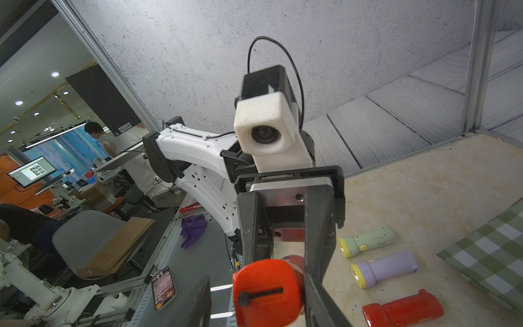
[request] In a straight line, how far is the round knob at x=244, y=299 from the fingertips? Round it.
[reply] about 1 centimeter
